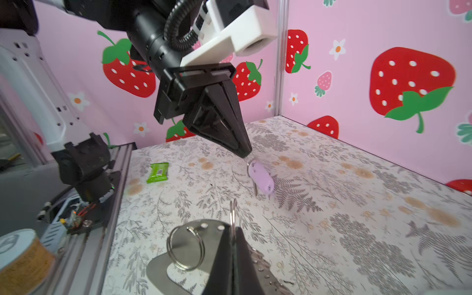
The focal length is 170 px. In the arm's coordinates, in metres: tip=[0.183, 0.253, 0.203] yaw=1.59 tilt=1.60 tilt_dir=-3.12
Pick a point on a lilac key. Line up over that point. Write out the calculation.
Lilac key: at (256, 169)
Spot straight below the gripper: below the picture
Error right in the picture: about 0.028 m
Error up in the picture: about 0.099 m
Picture right, in the arm's axes = (cos(yaw), sin(yaw)) = (cos(1.59), sin(1.59)) = (-0.019, 1.000)
Picture up, in the arm's axes = (-sin(yaw), cos(yaw)) = (-1.000, -0.019)
Move = error right * picture right + error up * picture up = 0.028 * (-0.019, 1.000) + 0.099 * (-1.000, -0.019) = (-0.100, 0.026) m
Target = tip + move = (0.183, 0.253) + (-0.100, 0.026) = (0.083, 0.279) m
Distance to move = sqrt((-0.100)^2 + 0.026^2) = 0.103 m
Already lined up (within 0.02 m)? 0.103 >= 0.02, so no
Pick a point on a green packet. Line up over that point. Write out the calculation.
Green packet: at (158, 175)
Spot straight below the gripper: below the picture
Error right in the picture: about -0.214 m
Error up in the picture: about 0.328 m
Picture right, in the arm's axes = (cos(yaw), sin(yaw)) = (cos(1.59), sin(1.59)) = (-0.019, 1.000)
Picture up, in the arm's axes = (-sin(yaw), cos(yaw)) = (-1.000, -0.019)
Move = error right * picture right + error up * picture up = -0.214 * (-0.019, 1.000) + 0.328 * (-1.000, -0.019) = (-0.324, -0.220) m
Target = tip + move = (0.183, 0.253) + (-0.324, -0.220) = (-0.141, 0.033) m
Distance to move = sqrt((-0.324)^2 + (-0.220)^2) = 0.392 m
Already lined up (within 0.02 m)? 0.392 >= 0.02, so no
